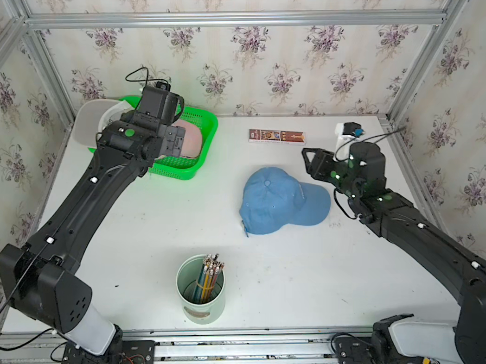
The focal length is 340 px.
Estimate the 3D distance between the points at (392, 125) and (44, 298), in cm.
124.7
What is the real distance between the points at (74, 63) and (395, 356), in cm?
114.1
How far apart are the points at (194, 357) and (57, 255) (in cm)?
49.2
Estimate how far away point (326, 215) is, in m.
0.964
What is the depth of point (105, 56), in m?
1.087
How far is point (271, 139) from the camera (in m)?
1.156
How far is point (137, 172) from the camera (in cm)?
54.0
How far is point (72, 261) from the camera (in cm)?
43.7
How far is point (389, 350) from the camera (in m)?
0.657
